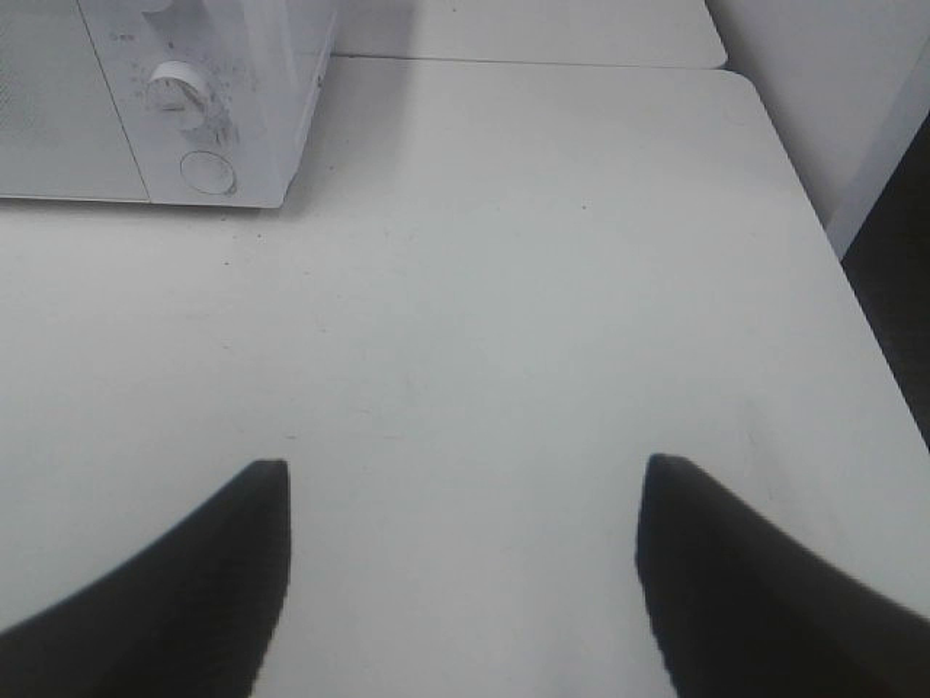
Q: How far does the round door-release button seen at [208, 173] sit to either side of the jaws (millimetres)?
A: 165 millimetres left.
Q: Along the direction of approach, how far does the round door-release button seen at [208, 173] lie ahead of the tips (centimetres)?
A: Approx. 40 centimetres.
